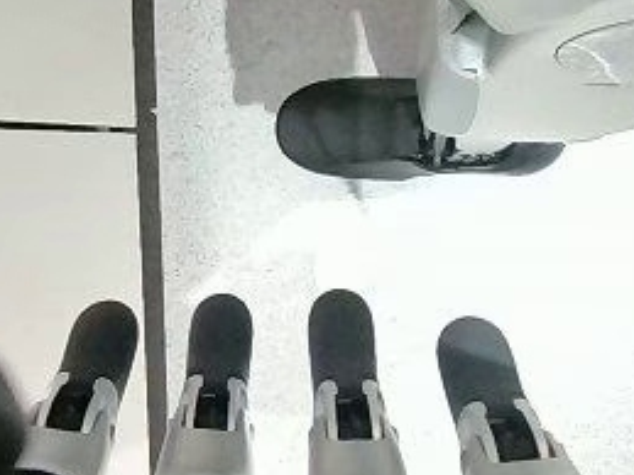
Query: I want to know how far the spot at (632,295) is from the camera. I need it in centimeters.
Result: 50
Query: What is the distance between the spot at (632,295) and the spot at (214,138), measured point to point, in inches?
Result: 12
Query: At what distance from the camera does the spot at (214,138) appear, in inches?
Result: 21
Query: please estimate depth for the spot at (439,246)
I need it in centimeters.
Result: 52
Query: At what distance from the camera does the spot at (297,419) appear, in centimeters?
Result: 55
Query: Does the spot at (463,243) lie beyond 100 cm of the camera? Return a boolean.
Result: False
